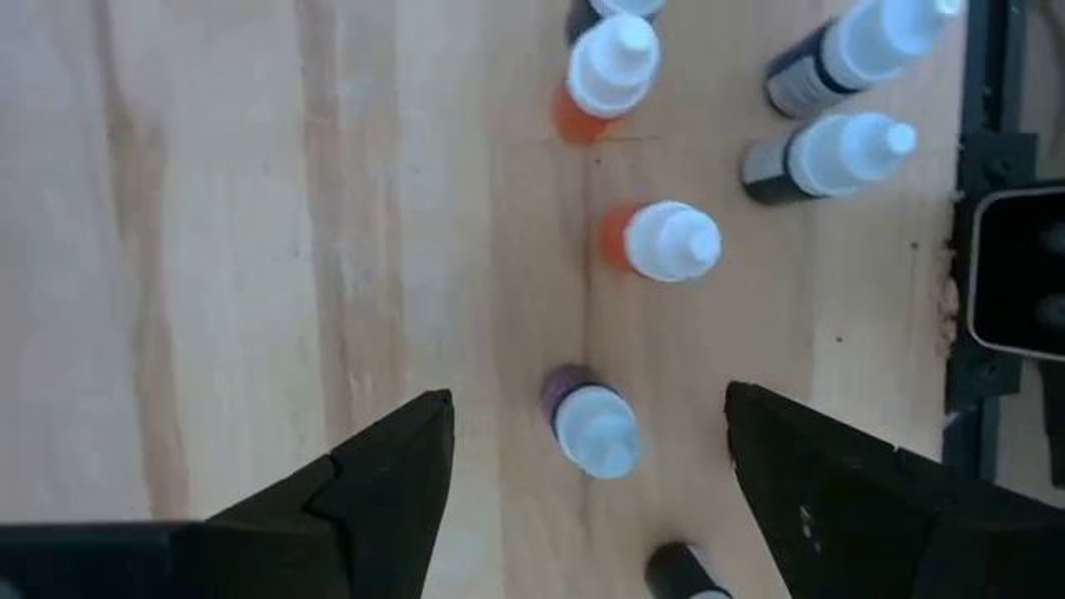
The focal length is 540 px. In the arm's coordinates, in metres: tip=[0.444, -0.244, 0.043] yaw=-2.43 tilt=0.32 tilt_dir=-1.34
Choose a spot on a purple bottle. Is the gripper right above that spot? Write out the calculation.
Purple bottle: at (593, 423)
Where the gripper would land: (569, 382)
Offset right in the image: about 0.002 m
Offset up in the image: about -0.007 m
Image right, in the arm's axes = (cos(yaw), sin(yaw)) = (cos(-2.43), sin(-2.43)) = (-0.757, -0.653)
Image up, in the arm's axes = (-sin(yaw), cos(yaw)) = (0.653, -0.757)
Move = offset right * image right + offset up * image up = 0.002 * (-0.757, -0.653) + (-0.007) * (0.653, -0.757) = (-0.006, 0.004) m
Target = tip + move = (0.444, -0.244) + (-0.006, 0.004) = (0.438, -0.240) m
Length of the move = sqrt((-0.006)^2 + 0.004^2) = 0.007 m
Lined up (within 0.02 m)? 0.007 < 0.02, so yes
